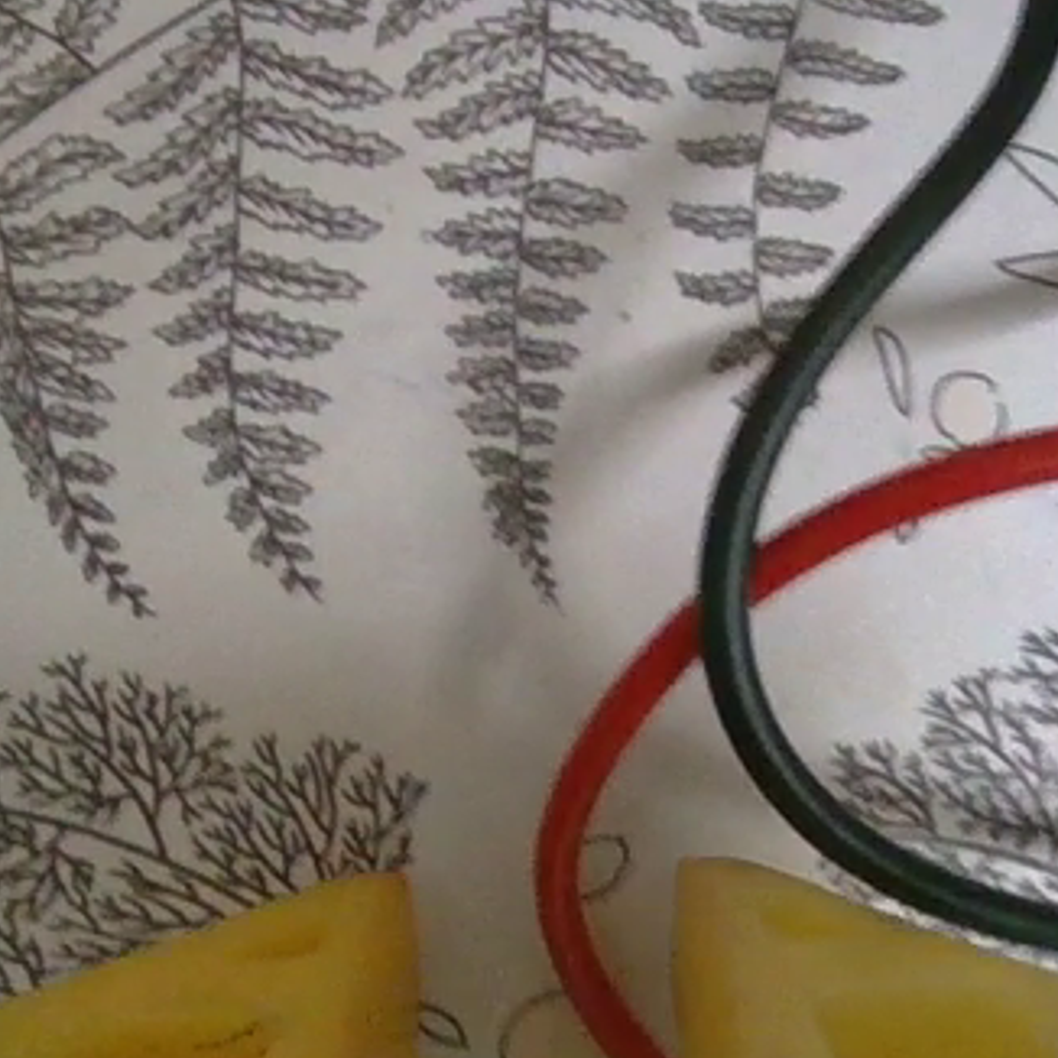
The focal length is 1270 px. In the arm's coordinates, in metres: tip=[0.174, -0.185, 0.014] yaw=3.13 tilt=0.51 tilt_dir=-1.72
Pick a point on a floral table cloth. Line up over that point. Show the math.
Floral table cloth: at (154, 235)
Spot straight below the gripper: (544, 928)
Error right in the image ≈ -0.029 m
Error up in the image ≈ 0.053 m
Image right, in the arm's axes = (cos(yaw), sin(yaw)) = (cos(3.13), sin(3.13)) = (-1.000, 0.012)
Image up, in the arm's axes = (-sin(yaw), cos(yaw)) = (-0.012, -1.000)
Move = error right × image right + error up × image up = -0.029 × (-1.000, 0.012) + 0.053 × (-0.012, -1.000) = (0.028, -0.053) m
Goal = tip + move = (0.174, -0.185) + (0.028, -0.053) = (0.202, -0.238) m
Length of the move = √(0.028² + (-0.053)²) = 0.060 m
Lined up already (within 0.02 m)? 0.060 ≥ 0.02, so no
